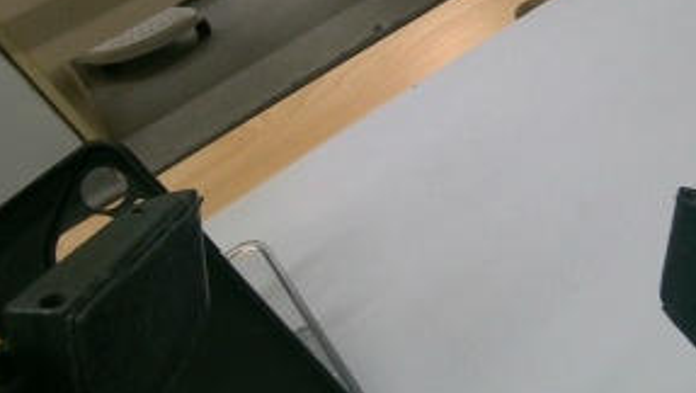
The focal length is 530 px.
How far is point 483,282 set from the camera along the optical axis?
267mm

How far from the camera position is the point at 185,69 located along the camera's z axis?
5.585 ft

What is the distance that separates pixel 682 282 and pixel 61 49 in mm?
1373

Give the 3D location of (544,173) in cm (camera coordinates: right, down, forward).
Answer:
(11.4, -1.3, 29.8)

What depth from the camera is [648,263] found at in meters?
0.25

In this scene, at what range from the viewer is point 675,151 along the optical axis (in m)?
0.28

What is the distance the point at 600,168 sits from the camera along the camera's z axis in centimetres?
29.0

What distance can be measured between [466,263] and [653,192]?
106 mm

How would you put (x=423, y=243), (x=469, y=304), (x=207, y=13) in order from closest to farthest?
(x=469, y=304) < (x=423, y=243) < (x=207, y=13)

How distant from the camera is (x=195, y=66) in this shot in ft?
5.56

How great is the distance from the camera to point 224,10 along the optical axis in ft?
6.16

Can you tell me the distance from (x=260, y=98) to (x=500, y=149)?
4.117ft

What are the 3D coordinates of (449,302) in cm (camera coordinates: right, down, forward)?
(5.2, 5.3, 26.5)

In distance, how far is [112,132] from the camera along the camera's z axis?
1.58 meters

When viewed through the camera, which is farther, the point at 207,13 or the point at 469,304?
the point at 207,13

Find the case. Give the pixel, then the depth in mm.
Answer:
(260, 377), 218 mm

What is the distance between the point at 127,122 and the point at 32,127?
0.37 m

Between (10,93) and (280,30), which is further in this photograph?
(280,30)
